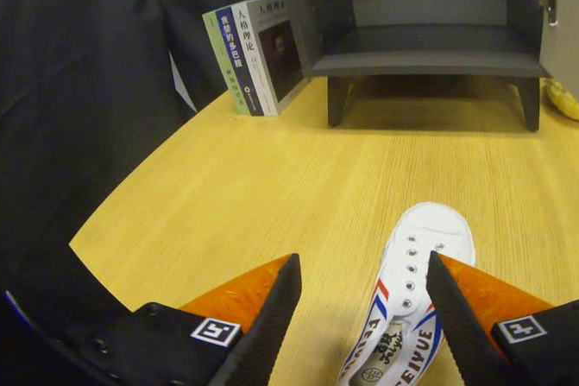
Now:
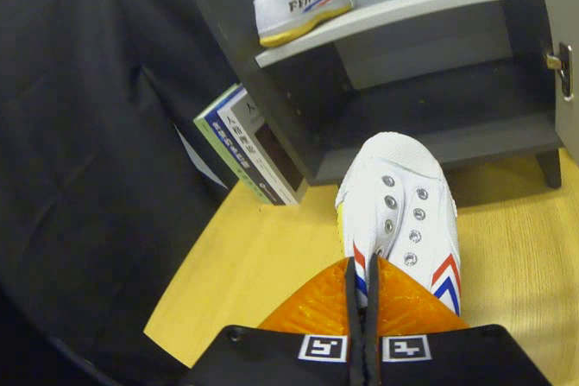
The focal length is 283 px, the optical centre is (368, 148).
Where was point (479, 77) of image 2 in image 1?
[474, 30]
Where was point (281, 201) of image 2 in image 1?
[261, 111]
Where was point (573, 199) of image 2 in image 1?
[549, 141]
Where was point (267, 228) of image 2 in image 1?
[238, 136]
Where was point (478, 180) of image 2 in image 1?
[460, 112]
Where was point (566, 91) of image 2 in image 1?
[552, 19]
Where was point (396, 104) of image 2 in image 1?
[395, 36]
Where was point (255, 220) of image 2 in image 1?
[226, 129]
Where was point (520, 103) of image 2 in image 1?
[509, 47]
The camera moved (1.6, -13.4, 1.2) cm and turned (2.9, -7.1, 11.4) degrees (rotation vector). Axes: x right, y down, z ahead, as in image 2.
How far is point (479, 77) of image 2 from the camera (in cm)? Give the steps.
In image 1: (474, 30)
Lens distortion: too large to triangulate
Depth ≈ 44.0 cm
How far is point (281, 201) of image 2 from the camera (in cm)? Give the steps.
In image 1: (261, 111)
Lens distortion: too large to triangulate
Depth ≈ 51.6 cm
